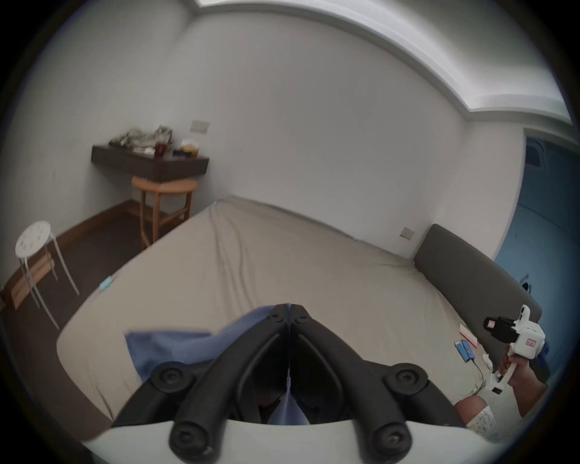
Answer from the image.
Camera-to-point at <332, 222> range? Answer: 147.9 centimeters from the camera.
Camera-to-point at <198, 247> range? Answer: 62.7 centimeters from the camera.
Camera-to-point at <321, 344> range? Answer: 6.6 centimeters from the camera.
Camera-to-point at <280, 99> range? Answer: 108.7 centimeters from the camera.
